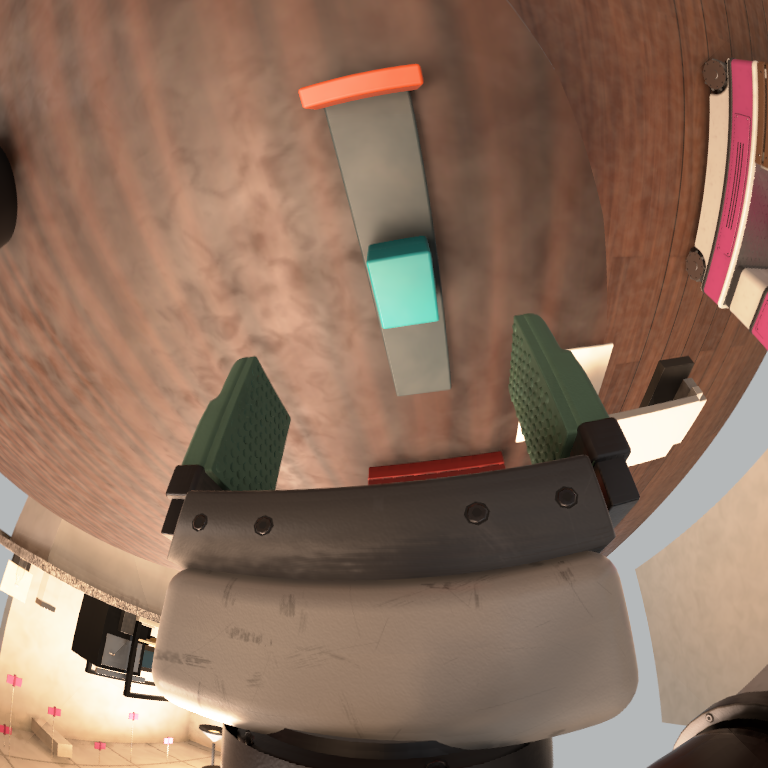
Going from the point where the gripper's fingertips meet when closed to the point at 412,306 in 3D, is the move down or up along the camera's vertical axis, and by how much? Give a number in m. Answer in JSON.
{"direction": "up", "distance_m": 0.044}

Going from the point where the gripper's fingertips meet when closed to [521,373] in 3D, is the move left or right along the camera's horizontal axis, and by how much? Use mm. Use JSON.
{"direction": "right", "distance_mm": 45}

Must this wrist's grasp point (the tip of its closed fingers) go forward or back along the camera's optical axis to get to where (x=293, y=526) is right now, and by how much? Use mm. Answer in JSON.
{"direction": "back", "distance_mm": 67}

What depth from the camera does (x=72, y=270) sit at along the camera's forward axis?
0.21m

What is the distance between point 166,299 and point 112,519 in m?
0.81

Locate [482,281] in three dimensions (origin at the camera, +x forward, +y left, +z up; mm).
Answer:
(237, -72, 75)

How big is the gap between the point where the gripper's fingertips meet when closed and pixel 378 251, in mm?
101

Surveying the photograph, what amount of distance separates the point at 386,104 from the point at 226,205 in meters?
0.12

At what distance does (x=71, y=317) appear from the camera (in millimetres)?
247

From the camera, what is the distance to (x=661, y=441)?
26.1 cm

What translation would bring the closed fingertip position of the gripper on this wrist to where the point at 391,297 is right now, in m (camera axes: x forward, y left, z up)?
(0.075, -0.003, 0.049)

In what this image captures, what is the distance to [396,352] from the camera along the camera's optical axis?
275 mm

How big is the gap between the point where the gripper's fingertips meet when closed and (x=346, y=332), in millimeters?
148

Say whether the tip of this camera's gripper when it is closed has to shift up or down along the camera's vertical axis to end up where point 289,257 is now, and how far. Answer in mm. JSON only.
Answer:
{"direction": "up", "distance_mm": 85}

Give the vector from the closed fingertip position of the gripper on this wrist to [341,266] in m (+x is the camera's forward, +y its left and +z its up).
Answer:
(0.100, 0.031, 0.078)

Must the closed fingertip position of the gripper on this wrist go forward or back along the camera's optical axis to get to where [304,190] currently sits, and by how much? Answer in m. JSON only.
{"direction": "forward", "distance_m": 0.061}

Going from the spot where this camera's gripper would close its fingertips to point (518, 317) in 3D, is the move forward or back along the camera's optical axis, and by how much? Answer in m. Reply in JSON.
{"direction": "back", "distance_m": 0.021}

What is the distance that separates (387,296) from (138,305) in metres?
0.22

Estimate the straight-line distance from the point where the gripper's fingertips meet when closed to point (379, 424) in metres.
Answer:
0.22

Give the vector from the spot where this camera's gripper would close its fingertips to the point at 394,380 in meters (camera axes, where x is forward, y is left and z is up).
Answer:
(0.165, -0.007, -0.001)
